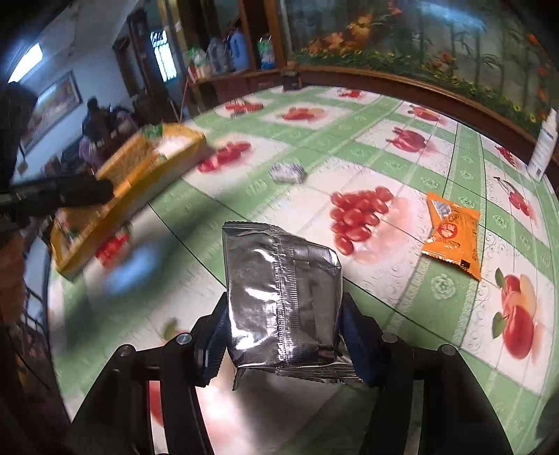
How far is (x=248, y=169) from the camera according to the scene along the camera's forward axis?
250 mm

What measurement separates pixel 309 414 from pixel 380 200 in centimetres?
18.4

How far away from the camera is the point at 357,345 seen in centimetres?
7.5

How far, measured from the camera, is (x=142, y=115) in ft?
10.028

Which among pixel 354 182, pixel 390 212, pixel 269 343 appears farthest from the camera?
pixel 354 182

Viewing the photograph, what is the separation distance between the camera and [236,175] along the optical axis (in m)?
0.244

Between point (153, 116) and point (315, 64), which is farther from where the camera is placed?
point (153, 116)

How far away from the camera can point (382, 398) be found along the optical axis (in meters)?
0.045

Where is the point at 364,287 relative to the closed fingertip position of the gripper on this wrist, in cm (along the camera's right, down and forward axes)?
(5.3, -0.4, 1.0)

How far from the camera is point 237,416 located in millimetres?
96

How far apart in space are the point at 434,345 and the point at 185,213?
25.5 cm

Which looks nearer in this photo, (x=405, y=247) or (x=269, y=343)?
(x=269, y=343)

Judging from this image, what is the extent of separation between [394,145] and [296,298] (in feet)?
0.891

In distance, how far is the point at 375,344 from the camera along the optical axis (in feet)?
0.232

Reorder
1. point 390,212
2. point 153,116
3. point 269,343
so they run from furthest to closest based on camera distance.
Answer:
point 153,116 > point 390,212 > point 269,343

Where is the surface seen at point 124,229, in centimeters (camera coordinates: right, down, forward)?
(-20.7, -1.5, 22.0)

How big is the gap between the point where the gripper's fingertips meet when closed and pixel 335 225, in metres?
0.079

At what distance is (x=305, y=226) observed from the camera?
180mm

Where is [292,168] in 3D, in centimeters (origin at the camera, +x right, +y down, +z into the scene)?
(0.7, -7.5, 21.4)

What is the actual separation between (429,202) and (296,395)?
7.74 inches

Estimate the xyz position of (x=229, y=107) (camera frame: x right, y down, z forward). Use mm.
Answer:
(-140, -335, 452)

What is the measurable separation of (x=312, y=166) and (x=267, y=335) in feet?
0.647

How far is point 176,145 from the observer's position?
34.1 cm

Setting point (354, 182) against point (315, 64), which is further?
point (315, 64)

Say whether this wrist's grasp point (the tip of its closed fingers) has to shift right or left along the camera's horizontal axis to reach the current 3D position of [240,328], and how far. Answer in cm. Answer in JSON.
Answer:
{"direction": "left", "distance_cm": 2.2}

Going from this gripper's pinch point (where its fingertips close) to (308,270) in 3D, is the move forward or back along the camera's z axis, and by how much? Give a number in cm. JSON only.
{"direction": "back", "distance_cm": 2.6}
